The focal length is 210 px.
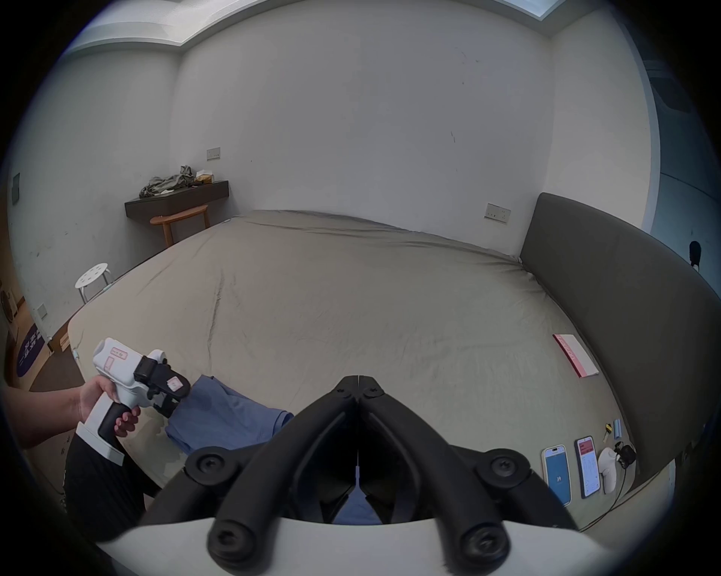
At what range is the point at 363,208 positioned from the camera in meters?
1.329

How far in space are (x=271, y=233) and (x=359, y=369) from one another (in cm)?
89.3

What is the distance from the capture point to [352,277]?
73.9cm

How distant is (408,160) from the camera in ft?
3.663

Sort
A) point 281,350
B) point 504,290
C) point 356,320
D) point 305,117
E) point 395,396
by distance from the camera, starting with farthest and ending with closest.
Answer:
point 305,117
point 504,290
point 356,320
point 281,350
point 395,396

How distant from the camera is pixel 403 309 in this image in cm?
62.0

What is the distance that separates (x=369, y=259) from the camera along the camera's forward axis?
87.5 cm

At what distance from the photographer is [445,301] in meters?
0.677

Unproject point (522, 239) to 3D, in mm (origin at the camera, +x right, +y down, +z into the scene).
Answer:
(1121, -336, 1171)

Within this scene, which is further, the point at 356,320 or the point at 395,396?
the point at 356,320

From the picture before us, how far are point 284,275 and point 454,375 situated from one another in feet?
1.969

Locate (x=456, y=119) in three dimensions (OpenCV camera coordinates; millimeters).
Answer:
(568, -1002, 912)

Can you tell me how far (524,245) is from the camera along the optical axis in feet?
3.731

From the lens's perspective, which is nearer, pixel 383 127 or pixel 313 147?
pixel 383 127

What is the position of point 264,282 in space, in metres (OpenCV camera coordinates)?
(-0.315, -0.019, 0.653)

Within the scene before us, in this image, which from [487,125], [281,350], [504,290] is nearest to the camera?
[281,350]

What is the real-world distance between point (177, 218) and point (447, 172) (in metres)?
1.670

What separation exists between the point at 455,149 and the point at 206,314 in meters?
1.442

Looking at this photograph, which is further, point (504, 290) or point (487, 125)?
point (487, 125)

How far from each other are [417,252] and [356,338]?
0.649m

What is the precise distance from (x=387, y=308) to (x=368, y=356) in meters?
0.192

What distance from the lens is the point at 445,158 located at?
1058 millimetres

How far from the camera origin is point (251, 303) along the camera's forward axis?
558mm
